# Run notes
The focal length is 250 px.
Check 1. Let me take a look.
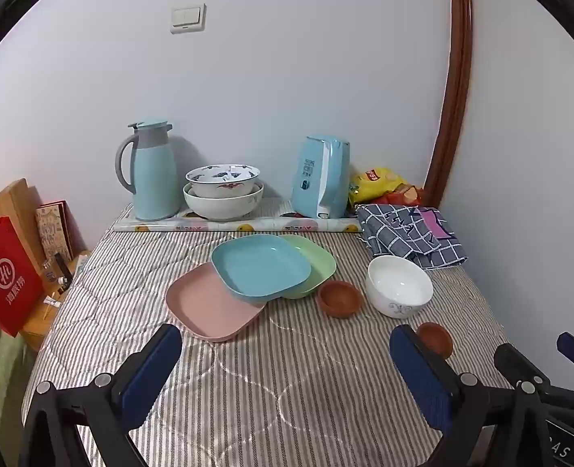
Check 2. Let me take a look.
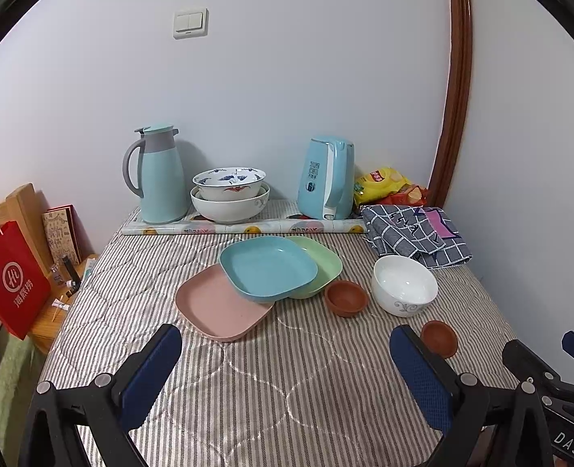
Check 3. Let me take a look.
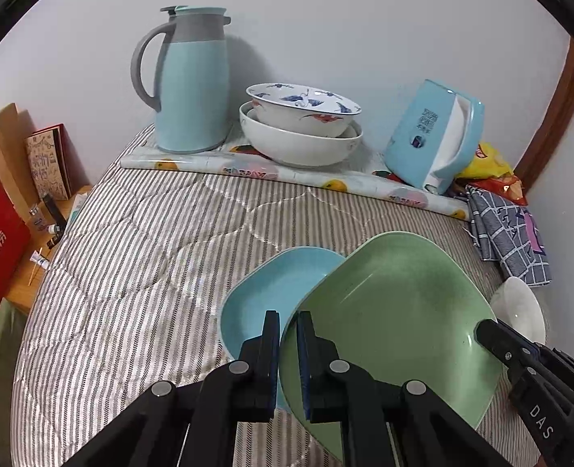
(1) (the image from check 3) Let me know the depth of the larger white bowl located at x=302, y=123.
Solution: I'd estimate 30.1 centimeters.
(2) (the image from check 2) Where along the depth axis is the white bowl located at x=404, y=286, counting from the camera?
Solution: Depth: 41.1 centimeters.
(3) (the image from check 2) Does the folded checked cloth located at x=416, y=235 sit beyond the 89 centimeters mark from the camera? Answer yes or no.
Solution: No.
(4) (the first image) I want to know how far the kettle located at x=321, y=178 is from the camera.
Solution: Its depth is about 55.4 centimeters.
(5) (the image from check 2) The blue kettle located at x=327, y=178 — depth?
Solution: Estimated at 55.9 centimeters.
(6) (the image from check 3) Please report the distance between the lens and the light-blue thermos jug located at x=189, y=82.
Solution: Around 28.4 centimeters.
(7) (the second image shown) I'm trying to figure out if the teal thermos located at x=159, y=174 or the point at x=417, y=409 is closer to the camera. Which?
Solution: The point at x=417, y=409 sits closer.
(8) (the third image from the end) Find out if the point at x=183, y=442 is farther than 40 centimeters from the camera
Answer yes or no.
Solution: No.
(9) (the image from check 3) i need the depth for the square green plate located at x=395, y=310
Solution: The depth is 15.6 centimeters.
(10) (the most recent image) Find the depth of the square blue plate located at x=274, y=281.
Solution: Roughly 22.9 centimeters from the viewpoint.
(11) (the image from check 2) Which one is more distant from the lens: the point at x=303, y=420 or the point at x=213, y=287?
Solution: I'd go with the point at x=213, y=287.
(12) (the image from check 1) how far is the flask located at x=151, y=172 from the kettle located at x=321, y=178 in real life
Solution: approx 39.1 centimeters
